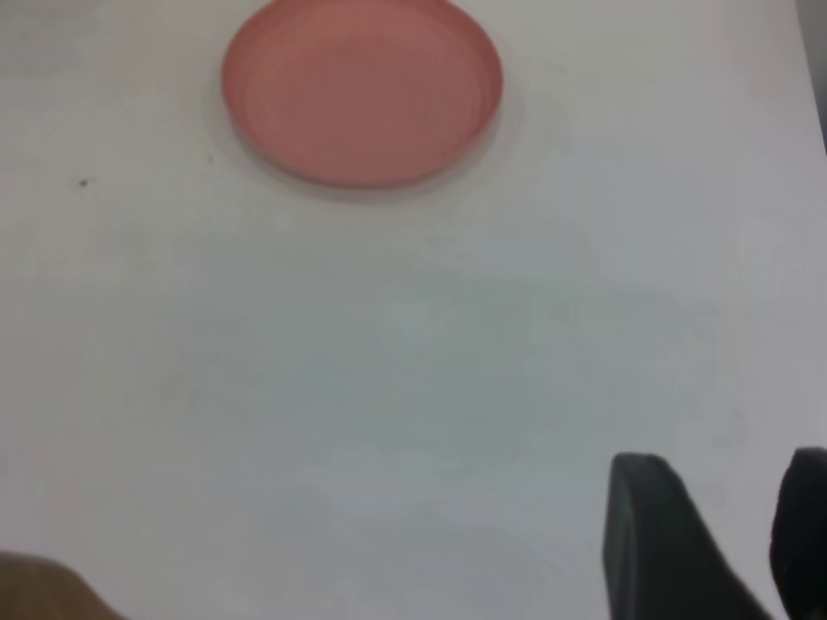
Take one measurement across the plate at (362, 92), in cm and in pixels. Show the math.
True size ~ 20.0 cm
Opposite edges: (224, 94), (500, 94)
Apparent size = 500 - 224 = 276 px
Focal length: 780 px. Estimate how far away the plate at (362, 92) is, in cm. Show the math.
Distance from the camera = focal length * true size / apparent size = 780 * 20.0 / 276 = 56.5 cm
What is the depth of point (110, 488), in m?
0.436
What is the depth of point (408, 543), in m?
0.426
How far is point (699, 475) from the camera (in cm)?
44.9
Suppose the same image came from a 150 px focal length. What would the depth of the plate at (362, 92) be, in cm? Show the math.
Distance from the camera = focal length * true size / apparent size = 150 * 20.0 / 276 = 10.9 cm
